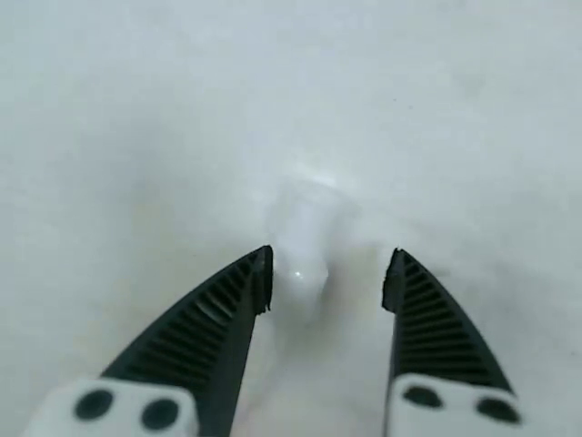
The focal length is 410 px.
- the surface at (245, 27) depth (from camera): 122 millimeters
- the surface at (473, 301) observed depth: 150 millimeters
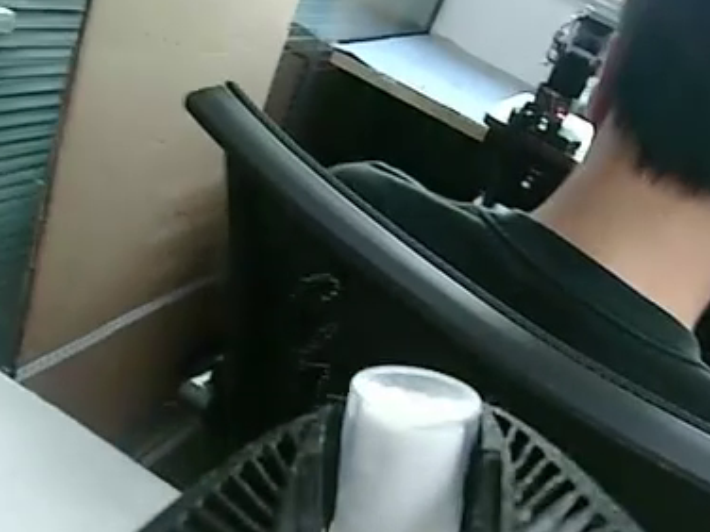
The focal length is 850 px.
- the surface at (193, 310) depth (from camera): 1383 millimeters
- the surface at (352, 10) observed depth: 1467 millimeters
